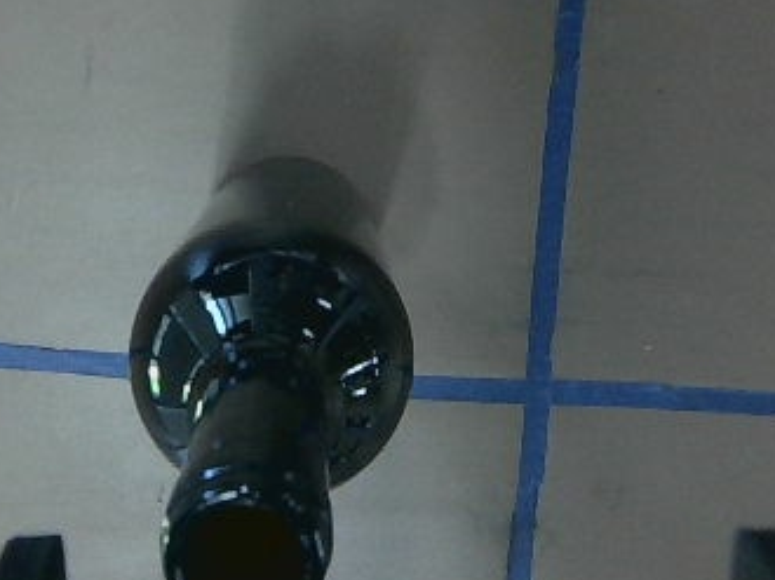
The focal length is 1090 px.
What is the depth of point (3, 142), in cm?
41.5
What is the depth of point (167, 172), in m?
0.42
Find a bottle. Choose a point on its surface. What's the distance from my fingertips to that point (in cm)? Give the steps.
Where the fingertips would meet: at (391, 558), depth ~ 16.0 cm
Bottle: at (271, 327), depth ~ 25.2 cm
Forward = object depth - fingertip depth = 25.2 - 16.0 = 9.2 cm
Right of the fingertips ~ -2.1 cm
Down from the fingertips ~ -2.0 cm
Straight-line distance = sqrt(forward**2 + right**2 + down**2) = sqrt(9.2**2 + (-2.1)**2 + (-2.0)**2) = 9.6 cm
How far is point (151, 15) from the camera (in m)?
0.41
